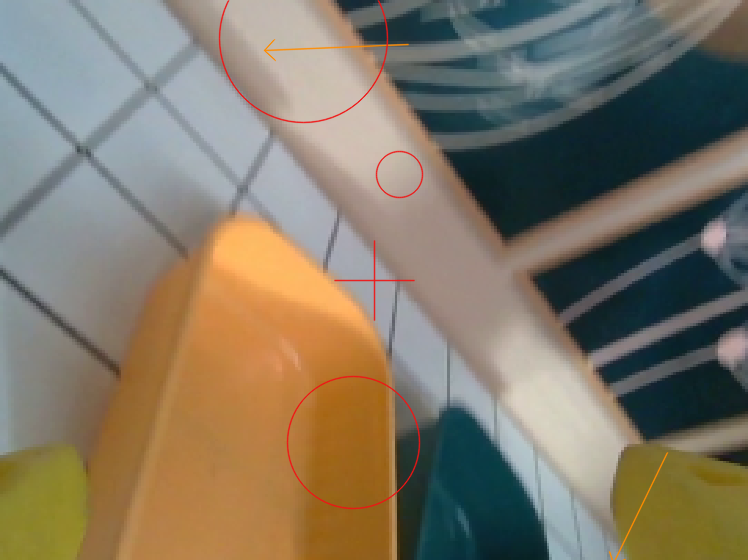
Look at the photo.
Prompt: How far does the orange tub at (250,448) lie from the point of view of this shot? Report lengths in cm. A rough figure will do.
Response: 35 cm

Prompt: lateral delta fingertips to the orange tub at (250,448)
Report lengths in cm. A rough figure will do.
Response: left: 5 cm

